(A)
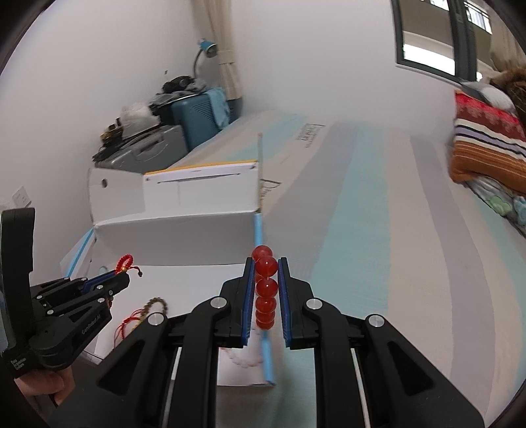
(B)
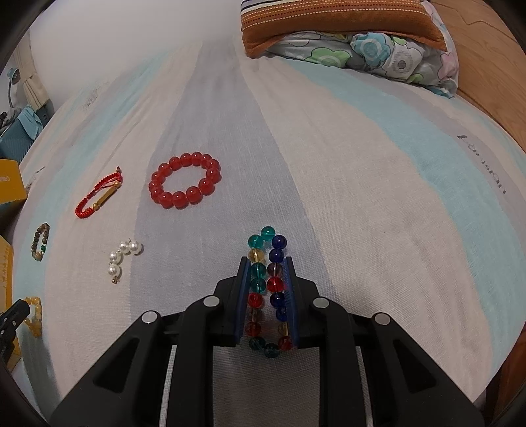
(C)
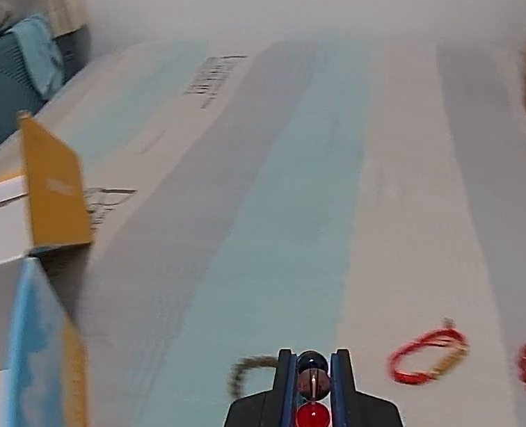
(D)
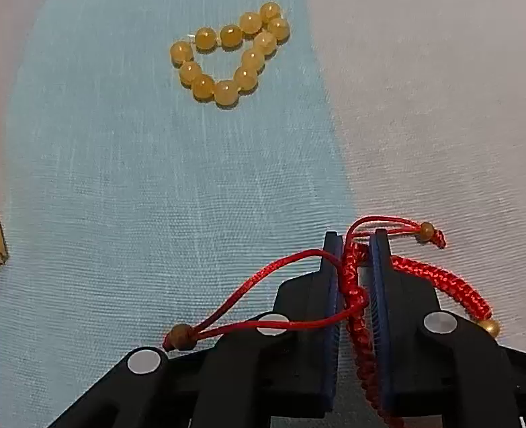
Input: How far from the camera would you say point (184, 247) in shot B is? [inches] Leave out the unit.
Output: 5.6
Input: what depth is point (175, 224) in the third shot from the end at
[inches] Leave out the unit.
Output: 6.1
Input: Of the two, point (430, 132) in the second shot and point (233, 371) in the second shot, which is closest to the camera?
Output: point (233, 371) in the second shot
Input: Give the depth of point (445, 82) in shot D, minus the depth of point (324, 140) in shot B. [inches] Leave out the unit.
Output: -2.4
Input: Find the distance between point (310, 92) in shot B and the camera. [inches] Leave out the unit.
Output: 12.5
